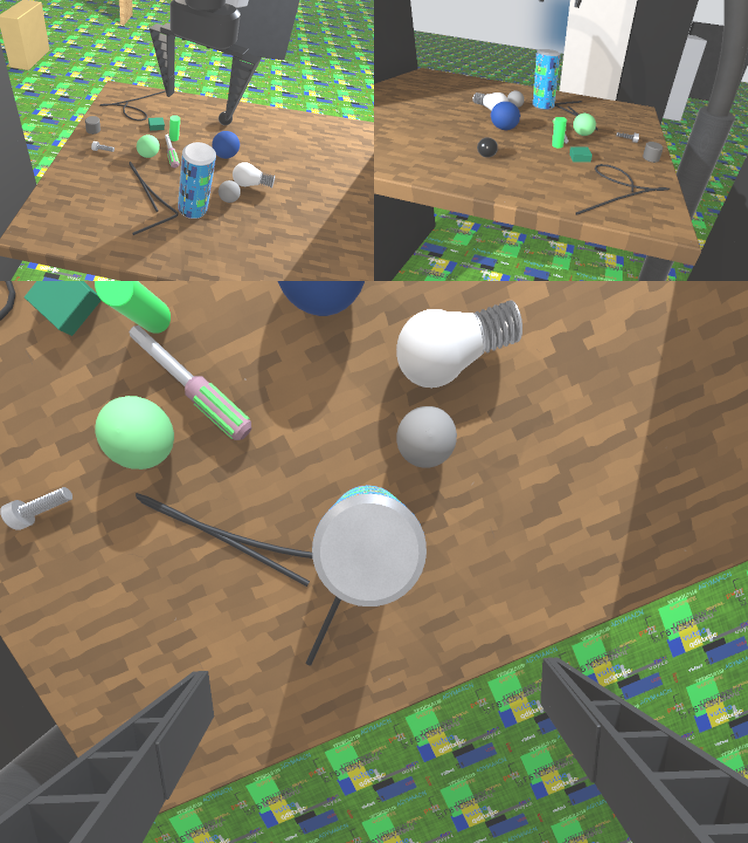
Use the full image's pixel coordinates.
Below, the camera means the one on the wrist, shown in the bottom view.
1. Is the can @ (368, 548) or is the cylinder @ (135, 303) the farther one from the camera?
the cylinder
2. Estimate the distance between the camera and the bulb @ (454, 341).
approx. 0.289 meters
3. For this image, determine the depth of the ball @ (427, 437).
approx. 0.302 meters
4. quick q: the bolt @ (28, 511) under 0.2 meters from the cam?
no
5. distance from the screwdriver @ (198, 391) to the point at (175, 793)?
approx. 0.310 meters
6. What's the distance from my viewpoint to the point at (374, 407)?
approx. 0.337 meters
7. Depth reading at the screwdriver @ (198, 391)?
approx. 0.316 meters
